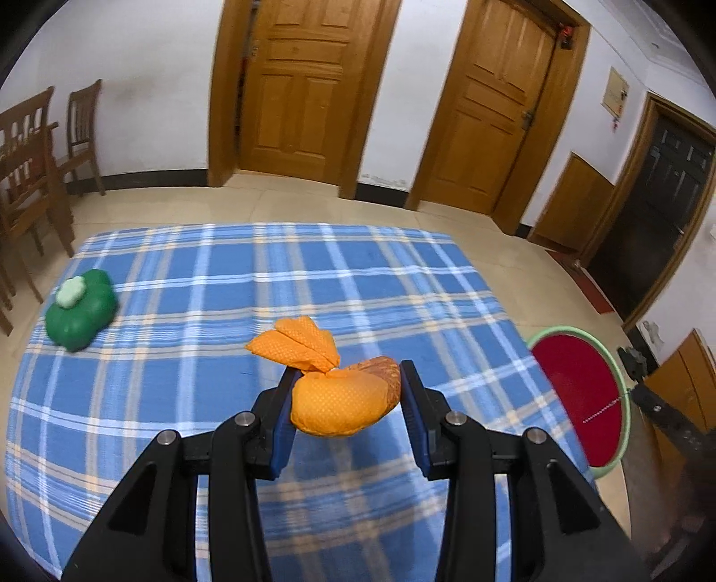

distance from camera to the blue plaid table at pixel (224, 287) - 24.5 cm
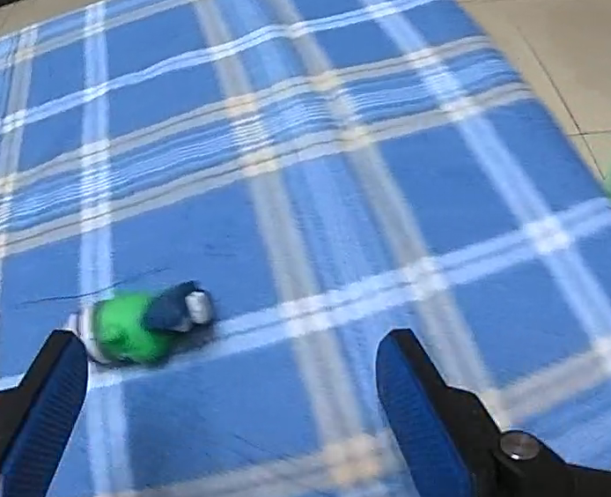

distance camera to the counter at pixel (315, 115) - 21.5 cm
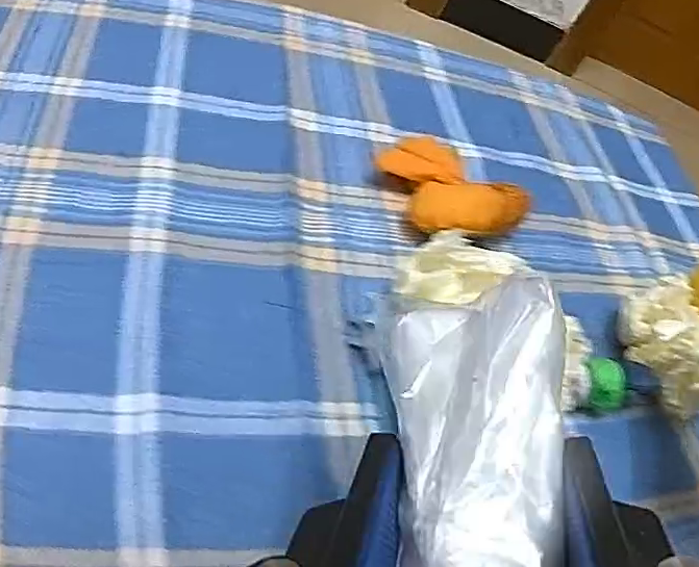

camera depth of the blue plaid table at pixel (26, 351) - 18.2 cm
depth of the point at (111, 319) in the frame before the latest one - 14.9 cm
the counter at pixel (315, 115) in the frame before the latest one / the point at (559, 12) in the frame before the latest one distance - 126.2 cm
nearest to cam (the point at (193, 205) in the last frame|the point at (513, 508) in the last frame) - the point at (513, 508) in the last frame
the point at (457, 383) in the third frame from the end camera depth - 21.7 cm
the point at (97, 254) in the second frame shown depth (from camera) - 18.8 cm
